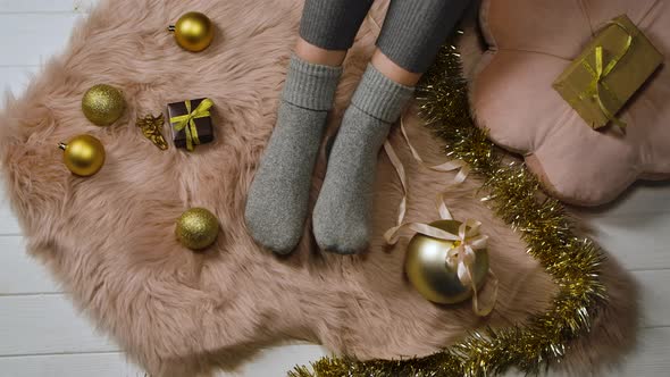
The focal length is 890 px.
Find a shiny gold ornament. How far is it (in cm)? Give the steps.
Position in the image: (437, 268)
Edge pixels: (411, 240), (471, 295)
Apparent size = sqrt((471 - 411)^2 + (295 - 240)^2) = 81 px
True size ≈ 11.4 cm
Distance from the camera = focal length * true size / apparent size = 890 * 11.4 / 81 = 125.3 cm
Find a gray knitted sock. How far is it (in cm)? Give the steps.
Position in the image: (291, 156)
Edge pixels: (266, 246), (316, 65)
Apparent size = sqrt((316 - 266)^2 + (246 - 65)^2) = 188 px
True size ≈ 26.7 cm
Distance from the camera = focal length * true size / apparent size = 890 * 26.7 / 188 = 126.4 cm
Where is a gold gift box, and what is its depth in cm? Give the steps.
Position in the image: (611, 72)
Edge pixels: (577, 111), (642, 33)
Apparent size = sqrt((642 - 577)^2 + (111 - 33)^2) = 102 px
True size ≈ 14.8 cm
Distance from the camera = focal length * true size / apparent size = 890 * 14.8 / 102 = 129.1 cm
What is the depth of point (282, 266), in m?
1.289
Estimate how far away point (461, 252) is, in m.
1.209
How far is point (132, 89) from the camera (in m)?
1.324
